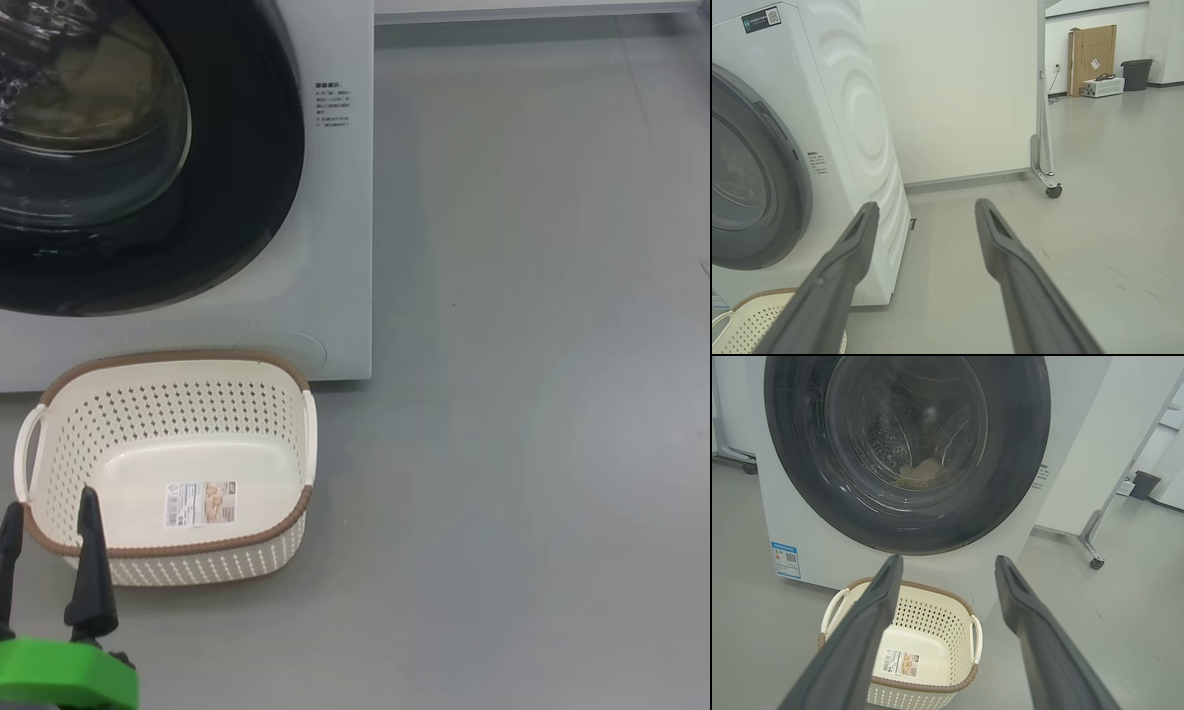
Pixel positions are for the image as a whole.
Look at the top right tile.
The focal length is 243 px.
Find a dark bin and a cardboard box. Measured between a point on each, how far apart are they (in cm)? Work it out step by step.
Dark bin: pixel (1136, 73), depth ≈ 242.5 cm
Cardboard box: pixel (1094, 59), depth ≈ 232.0 cm
Offset in the image plane ≈ 53.0 cm
Depth offset = 242.5 - 232.0 = 10.5 cm
Total distance = √(offset in the image plane² + depth offset²) = √(53.0² + 10.5²) = 54.0 cm
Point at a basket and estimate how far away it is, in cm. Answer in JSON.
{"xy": [756, 319], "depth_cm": 57.9}
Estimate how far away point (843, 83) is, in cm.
51.8
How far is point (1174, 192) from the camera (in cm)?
84.0
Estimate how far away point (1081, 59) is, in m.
2.303
